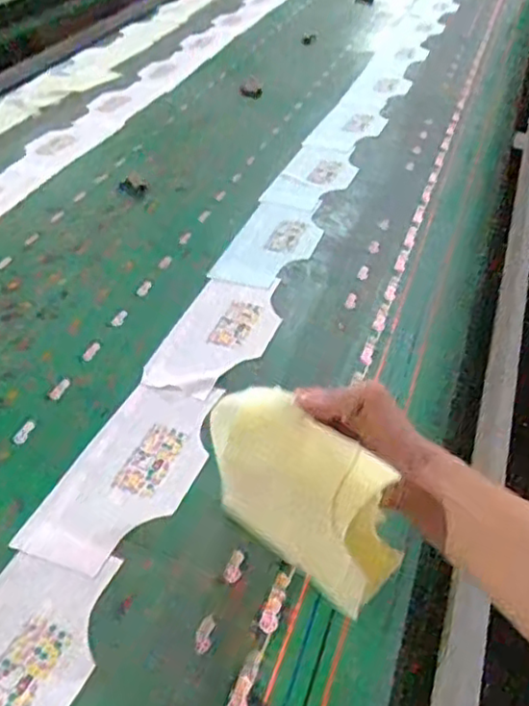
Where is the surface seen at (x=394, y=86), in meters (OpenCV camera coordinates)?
(0.306, -0.627, 1.563)

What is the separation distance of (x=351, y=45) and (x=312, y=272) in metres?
0.946

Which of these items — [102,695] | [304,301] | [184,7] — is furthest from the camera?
[184,7]

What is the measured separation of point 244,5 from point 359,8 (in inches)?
13.21

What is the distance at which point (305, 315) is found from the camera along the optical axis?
95.6cm

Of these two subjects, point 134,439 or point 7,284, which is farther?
point 7,284

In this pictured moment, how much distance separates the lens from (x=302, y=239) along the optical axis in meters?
1.109

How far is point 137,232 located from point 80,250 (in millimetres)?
102

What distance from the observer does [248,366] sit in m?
0.875

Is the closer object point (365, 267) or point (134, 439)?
point (134, 439)

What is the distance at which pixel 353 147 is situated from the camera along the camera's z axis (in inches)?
53.51

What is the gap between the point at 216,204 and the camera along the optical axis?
1188mm

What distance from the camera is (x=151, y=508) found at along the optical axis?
726 mm

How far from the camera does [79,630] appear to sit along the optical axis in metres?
0.629

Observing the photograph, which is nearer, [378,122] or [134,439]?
[134,439]

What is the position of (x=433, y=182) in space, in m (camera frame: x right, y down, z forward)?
(0.309, -0.313, 1.229)

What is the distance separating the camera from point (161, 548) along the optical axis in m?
0.698

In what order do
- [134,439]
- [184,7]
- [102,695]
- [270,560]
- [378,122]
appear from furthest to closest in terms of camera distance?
[184,7] > [378,122] > [134,439] > [270,560] > [102,695]

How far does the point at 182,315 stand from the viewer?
0.998 metres

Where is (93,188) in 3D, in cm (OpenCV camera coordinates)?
(-31.2, -30.1, 121.3)

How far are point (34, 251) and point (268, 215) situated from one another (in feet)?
1.292

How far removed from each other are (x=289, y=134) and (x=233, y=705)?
1050 millimetres

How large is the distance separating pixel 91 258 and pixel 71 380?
28.6 cm
